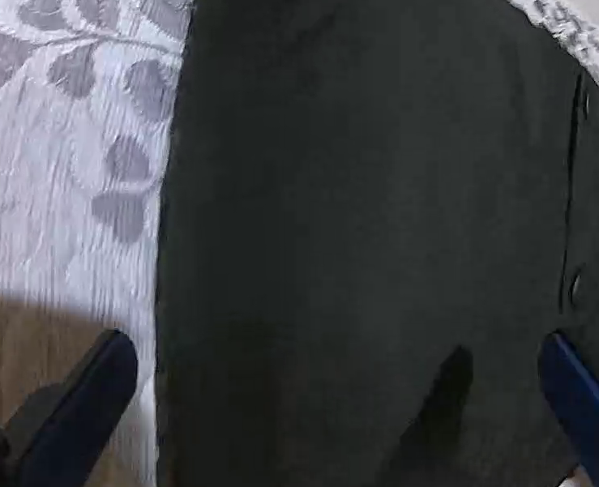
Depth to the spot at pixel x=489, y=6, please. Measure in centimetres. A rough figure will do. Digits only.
17

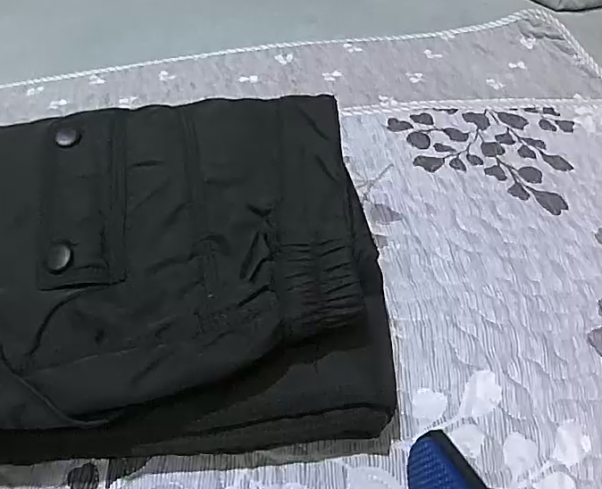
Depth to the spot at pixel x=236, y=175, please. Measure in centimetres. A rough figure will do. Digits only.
29

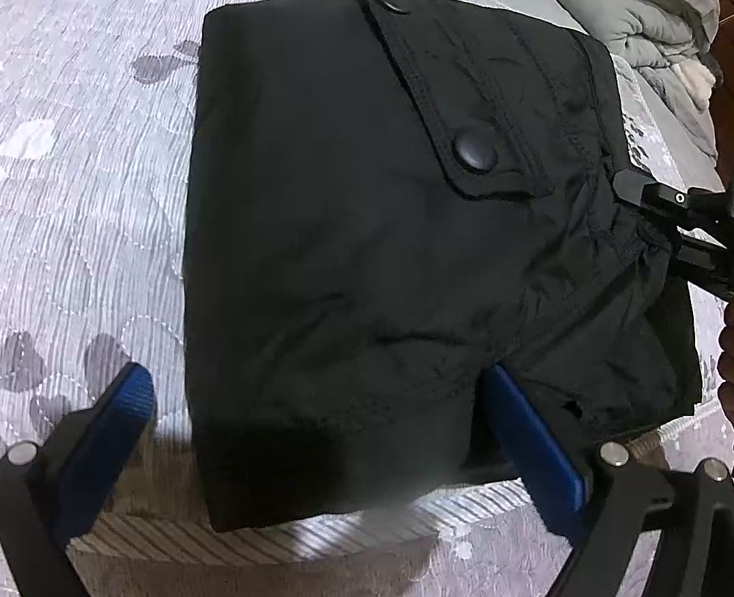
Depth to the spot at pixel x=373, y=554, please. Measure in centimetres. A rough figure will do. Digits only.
16

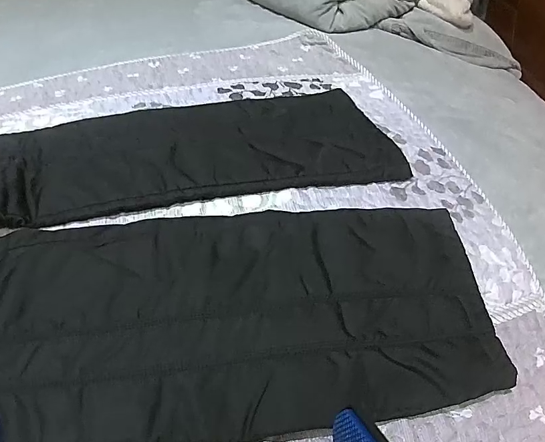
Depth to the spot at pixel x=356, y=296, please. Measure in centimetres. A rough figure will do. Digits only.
34

